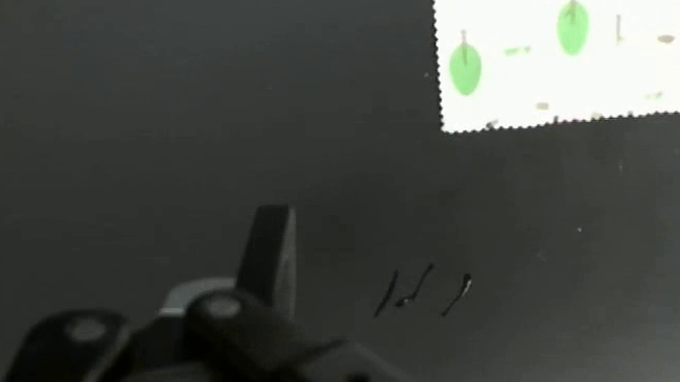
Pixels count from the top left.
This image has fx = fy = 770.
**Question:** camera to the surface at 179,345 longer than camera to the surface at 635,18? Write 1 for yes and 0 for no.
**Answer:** 0

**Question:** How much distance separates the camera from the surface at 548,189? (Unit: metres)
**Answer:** 0.296 metres

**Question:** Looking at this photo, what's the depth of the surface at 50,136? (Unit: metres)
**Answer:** 0.291 metres

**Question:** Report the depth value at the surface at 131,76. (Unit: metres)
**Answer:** 0.280 metres

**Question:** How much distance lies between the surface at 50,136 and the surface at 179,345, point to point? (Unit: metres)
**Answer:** 0.200 metres

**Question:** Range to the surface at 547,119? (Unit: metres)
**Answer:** 0.282 metres

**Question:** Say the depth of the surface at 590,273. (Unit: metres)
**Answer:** 0.312 metres

